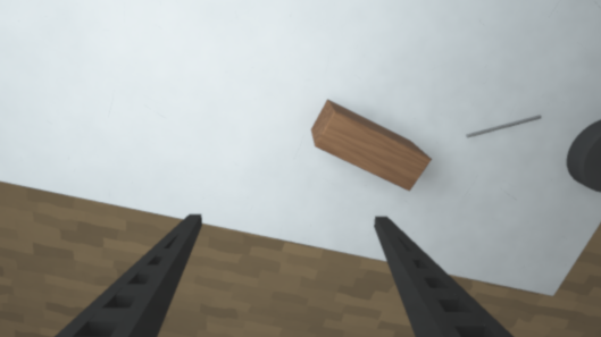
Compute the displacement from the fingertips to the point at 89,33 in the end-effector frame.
left 212 millimetres, up 66 millimetres, forward 250 millimetres
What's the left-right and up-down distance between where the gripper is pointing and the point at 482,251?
right 257 millimetres, down 211 millimetres
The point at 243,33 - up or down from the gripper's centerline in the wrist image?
up
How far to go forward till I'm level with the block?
approximately 193 millimetres
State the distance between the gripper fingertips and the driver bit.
approximately 352 millimetres
